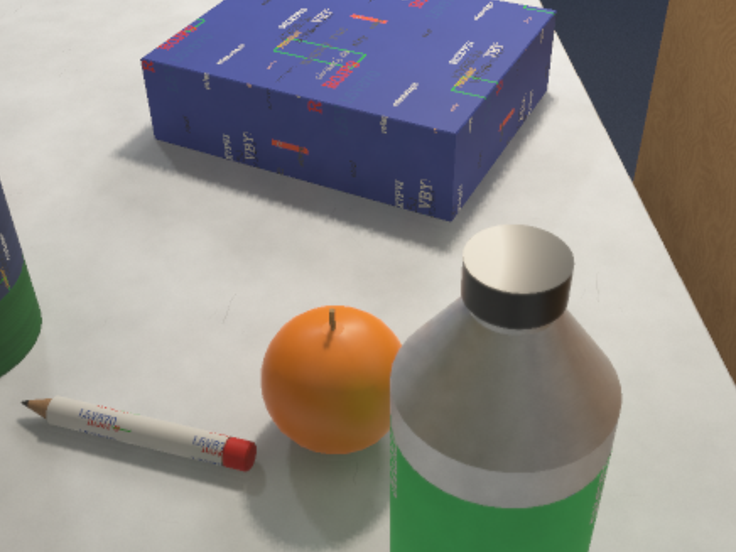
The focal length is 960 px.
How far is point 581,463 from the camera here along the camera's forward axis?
0.901ft

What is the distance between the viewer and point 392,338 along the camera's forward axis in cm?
40.1

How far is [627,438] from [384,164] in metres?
0.205

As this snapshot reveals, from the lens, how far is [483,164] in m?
0.567

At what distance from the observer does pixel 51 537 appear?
385 mm

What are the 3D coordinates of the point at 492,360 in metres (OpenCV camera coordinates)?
(0.034, 0.023, 0.267)

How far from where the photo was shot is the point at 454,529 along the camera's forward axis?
29.2cm

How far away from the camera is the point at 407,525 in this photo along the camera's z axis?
0.312 m

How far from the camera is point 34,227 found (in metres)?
0.546

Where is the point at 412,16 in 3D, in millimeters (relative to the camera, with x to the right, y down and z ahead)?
(29, -167, 615)

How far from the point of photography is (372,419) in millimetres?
387

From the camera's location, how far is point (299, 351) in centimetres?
38.7

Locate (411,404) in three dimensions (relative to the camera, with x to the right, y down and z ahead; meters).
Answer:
(0.013, 0.038, 0.283)
